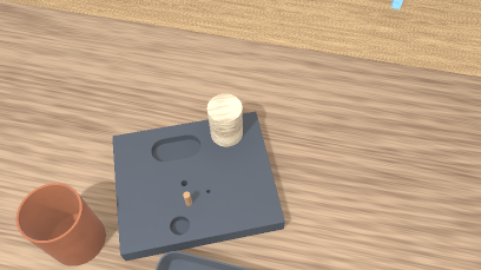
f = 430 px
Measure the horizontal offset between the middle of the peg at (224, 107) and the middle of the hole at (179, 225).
~15 centimeters

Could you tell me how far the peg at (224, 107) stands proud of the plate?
~6 centimeters

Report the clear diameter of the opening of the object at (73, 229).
~7 centimeters

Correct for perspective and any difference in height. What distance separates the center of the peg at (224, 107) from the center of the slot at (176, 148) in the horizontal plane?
~8 centimeters

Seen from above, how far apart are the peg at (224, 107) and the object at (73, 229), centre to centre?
~25 centimeters

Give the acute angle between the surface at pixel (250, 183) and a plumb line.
~90°

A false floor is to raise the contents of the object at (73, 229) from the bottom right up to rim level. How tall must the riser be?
~9 centimeters

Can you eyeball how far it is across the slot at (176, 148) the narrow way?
~4 centimeters

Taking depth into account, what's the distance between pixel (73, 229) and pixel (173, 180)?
~15 centimeters

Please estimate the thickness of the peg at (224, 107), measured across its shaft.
~5 centimeters

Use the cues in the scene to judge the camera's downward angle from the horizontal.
~58°

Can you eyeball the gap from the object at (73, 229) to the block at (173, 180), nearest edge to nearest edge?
~2 centimeters

